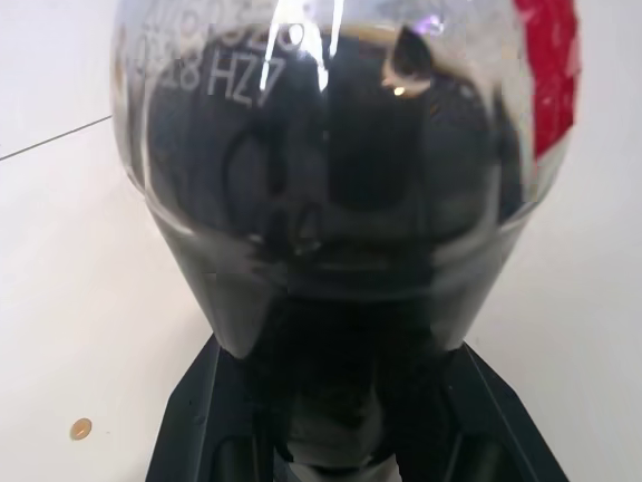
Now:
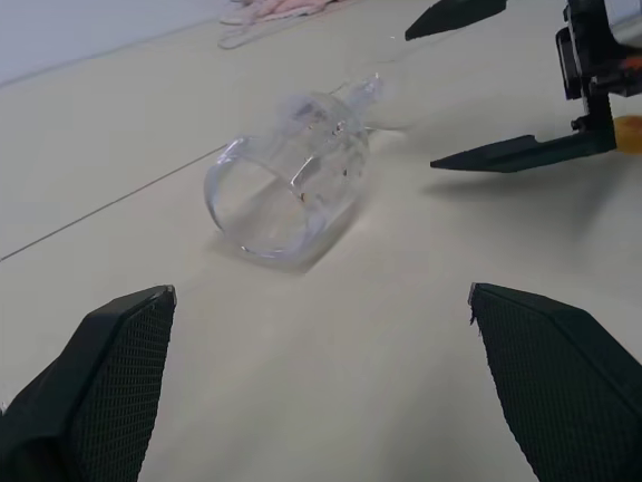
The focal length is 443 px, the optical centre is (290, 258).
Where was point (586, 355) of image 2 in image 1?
on the gripper
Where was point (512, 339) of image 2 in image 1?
on the gripper
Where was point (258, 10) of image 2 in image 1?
out of view
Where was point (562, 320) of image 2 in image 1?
on the gripper
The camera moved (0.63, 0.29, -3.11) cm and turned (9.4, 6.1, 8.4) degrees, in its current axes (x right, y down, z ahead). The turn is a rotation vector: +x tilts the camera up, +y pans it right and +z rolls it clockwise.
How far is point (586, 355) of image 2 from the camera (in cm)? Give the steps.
In image 1: it moves with the camera, so can't triangulate
Depth by eye ≈ 6.6 cm
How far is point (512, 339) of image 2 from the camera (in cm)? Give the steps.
In image 1: it moves with the camera, so can't triangulate
Depth by eye ≈ 8.6 cm
